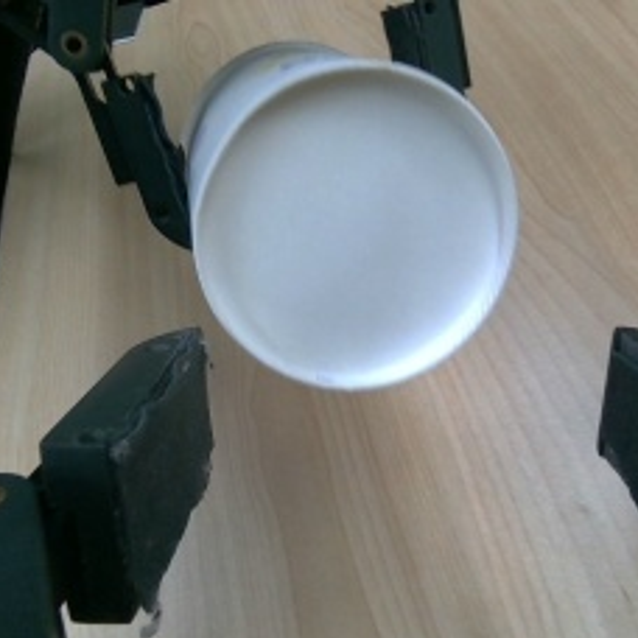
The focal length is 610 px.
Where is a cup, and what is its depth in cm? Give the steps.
Location: (356, 202)
Opposite edges: (351, 57), (351, 387)
Size in pixels = 387 - 57 = 330 px
Physical size ≈ 5.5 cm
Distance from the camera = focal length × physical size / size in pixels = 610 × 5.5 / 330 = 10.2 cm
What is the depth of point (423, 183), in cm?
10.3
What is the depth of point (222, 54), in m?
0.376
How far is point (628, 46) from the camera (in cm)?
30.8
